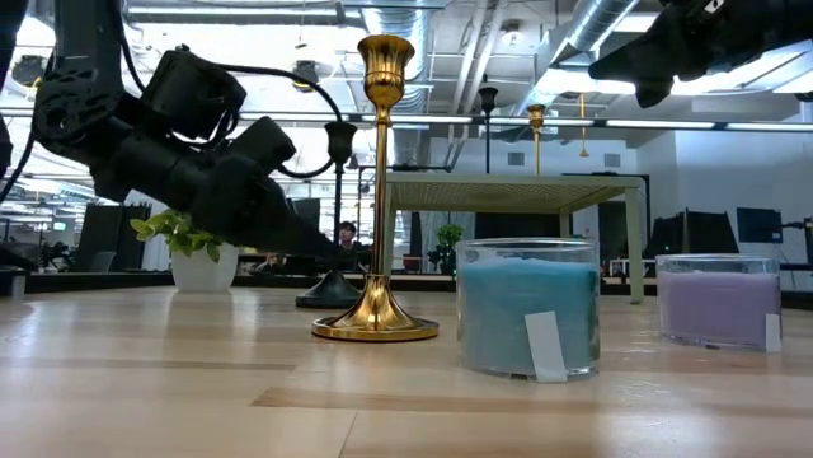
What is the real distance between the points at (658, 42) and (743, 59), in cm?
8.5
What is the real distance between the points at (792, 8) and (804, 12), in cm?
1.1
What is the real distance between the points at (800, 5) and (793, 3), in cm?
0.6
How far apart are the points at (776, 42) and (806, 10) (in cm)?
2.7
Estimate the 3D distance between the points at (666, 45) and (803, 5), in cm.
10.4
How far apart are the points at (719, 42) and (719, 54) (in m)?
0.052
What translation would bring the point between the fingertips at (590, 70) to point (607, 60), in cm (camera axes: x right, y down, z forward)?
1.2, -0.6, -1.0
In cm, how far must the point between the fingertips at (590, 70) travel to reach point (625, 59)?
3.1
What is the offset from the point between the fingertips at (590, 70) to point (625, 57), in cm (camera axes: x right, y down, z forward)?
2.6, -0.5, -1.7
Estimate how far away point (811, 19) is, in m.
0.353
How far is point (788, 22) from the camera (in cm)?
35.4
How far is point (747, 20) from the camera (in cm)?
29.7
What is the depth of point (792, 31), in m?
0.359
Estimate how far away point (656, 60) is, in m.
0.375
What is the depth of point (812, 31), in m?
0.361
